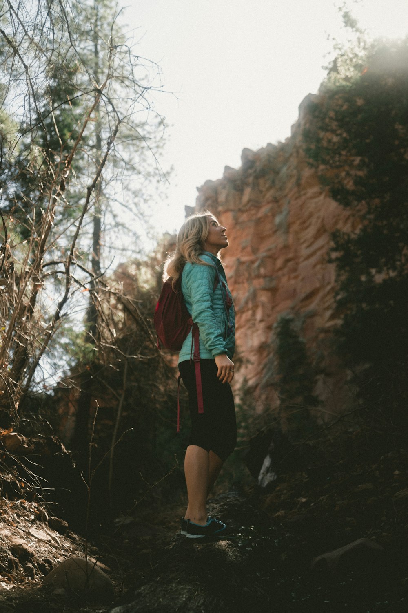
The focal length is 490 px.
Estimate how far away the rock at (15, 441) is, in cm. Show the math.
Opposite edges: (1, 443), (33, 444)
True size ≈ 26.0 cm
Size in pixels = √((33 - 1)² + (444 - 443)²) = 32 px
Depth = focal length × true size / size in pixels = 490 × 26.0 / 32 = 398.1 cm
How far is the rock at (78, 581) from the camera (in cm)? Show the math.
Opposite edges: (44, 578), (113, 595)
True size ≈ 39.4 cm
Size in pixels = √((113 - 44)² + (595 - 578)²) = 71 px
Depth = focal length × true size / size in pixels = 490 × 39.4 / 71 = 271.9 cm
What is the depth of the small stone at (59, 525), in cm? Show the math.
Opposite edges: (47, 520), (68, 530)
True size ≈ 18.2 cm
Size in pixels = √((68 - 47)² + (530 - 520)²) = 23 px
Depth = focal length × true size / size in pixels = 490 × 18.2 / 23 = 387.7 cm
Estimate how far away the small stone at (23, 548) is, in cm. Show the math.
Opposite edges: (9, 537), (30, 560)
True size ≈ 19.1 cm
Size in pixels = √((30 - 9)² + (560 - 537)²) = 31 px
Depth = focal length × true size / size in pixels = 490 × 19.1 / 31 = 301.9 cm
